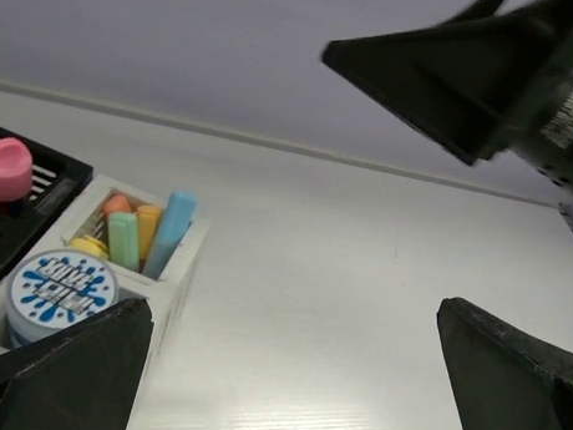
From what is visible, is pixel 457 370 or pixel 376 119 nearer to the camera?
pixel 457 370

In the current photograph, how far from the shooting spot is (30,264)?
31.3 cm

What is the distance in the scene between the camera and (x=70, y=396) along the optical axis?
10.3 cm

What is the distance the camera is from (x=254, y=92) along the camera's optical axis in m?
0.761

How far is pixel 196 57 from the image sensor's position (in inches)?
28.05

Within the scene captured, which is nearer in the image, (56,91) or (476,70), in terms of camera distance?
(476,70)

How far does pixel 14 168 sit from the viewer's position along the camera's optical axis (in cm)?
38.6

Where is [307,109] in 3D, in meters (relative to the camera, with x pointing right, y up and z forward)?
(0.034, 0.167, 0.792)

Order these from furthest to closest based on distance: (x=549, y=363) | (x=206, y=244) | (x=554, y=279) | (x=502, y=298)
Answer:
(x=554, y=279)
(x=502, y=298)
(x=206, y=244)
(x=549, y=363)

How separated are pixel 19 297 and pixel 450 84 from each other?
10.56 inches

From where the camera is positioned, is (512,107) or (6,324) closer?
(512,107)

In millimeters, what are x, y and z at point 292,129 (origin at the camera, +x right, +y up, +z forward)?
(10, 140, 815)

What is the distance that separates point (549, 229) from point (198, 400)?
75.6 cm

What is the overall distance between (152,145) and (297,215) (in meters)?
0.221

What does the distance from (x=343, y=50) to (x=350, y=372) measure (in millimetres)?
397

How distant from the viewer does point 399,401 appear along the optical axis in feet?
1.714

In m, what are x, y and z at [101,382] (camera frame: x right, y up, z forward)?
(-0.045, -0.040, 0.117)

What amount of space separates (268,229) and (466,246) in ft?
1.121

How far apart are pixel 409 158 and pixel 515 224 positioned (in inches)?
9.10

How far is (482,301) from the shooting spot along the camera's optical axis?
69.2 cm

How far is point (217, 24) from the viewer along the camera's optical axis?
680 millimetres

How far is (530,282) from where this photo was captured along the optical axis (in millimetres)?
765

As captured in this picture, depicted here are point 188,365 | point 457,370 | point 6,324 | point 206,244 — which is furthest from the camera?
point 206,244
